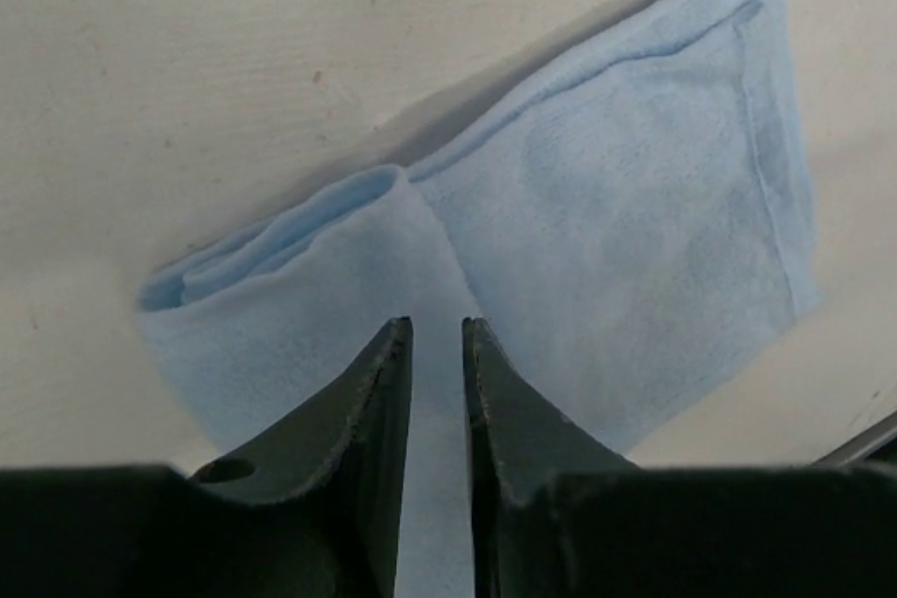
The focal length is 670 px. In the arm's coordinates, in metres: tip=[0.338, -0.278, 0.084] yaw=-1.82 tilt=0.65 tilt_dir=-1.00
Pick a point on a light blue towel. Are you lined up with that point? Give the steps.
Light blue towel: pixel (619, 214)
Spot straight below the gripper: (347, 225)
Offset right in the image ≈ 0.114 m
Offset up in the image ≈ -0.021 m
Image right, in the arm's axes = (cos(yaw), sin(yaw)) = (cos(-1.82), sin(-1.82)) = (-0.247, -0.969)
Image up, in the arm's axes = (-sin(yaw), cos(yaw)) = (0.969, -0.247)
Move = offset right * image right + offset up * image up = 0.114 * (-0.247, -0.969) + (-0.021) * (0.969, -0.247) = (-0.049, -0.105) m
New position = tip + move = (0.338, -0.278) + (-0.049, -0.105) = (0.289, -0.383) m
Distance to move = sqrt((-0.049)^2 + (-0.105)^2) = 0.116 m
Lined up (within 0.02 m)? 0.116 >= 0.02, so no
